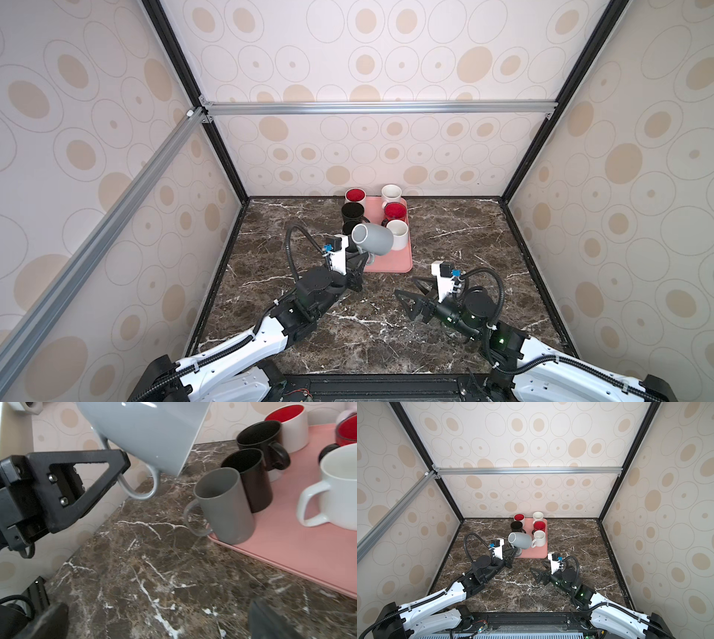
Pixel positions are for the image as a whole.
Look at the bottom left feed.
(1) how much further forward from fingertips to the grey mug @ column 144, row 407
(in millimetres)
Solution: 90 mm in the pointing direction.
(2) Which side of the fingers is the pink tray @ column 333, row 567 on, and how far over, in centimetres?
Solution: That's 23.9 cm right.
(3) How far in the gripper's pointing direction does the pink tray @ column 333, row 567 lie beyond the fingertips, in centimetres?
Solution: Looks like 13.2 cm.
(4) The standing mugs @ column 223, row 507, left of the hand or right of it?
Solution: Going by the photo, right.
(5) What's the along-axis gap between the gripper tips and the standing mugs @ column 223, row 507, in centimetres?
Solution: 21.5 cm ahead.
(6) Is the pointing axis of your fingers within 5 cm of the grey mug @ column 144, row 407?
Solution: no
